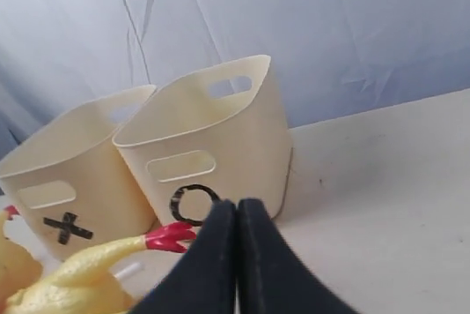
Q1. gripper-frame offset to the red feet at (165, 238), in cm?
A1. 6.0 centimeters to the left, 16.1 centimeters down, 21.6 centimeters forward

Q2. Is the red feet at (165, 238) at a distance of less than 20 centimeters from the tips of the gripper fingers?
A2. no

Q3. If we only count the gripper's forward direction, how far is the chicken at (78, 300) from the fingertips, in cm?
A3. 20.4 centimeters

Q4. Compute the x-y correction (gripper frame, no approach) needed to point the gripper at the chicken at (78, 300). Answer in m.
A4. 0.137 meters to the left, 0.216 meters down

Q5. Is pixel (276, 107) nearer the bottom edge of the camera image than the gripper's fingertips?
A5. no

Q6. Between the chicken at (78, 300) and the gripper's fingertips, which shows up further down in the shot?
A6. the chicken at (78, 300)

